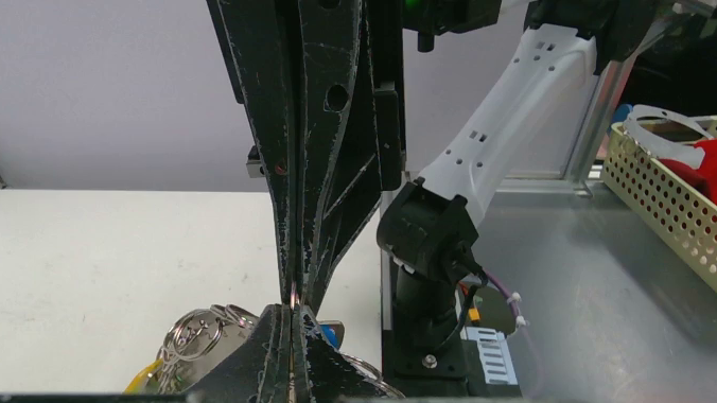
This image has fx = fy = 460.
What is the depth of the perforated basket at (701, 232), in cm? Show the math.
Actual size ≈ 7.0 cm
Edges: (656, 232), (696, 192)
Size in the image = √((696 − 656)² + (232 − 192)²) = 57 px
Depth = focal length × actual size / size in the image = 460 × 7.0 / 57 = 56.5 cm
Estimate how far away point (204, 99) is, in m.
0.702
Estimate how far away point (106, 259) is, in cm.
60.7
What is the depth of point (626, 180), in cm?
63.1
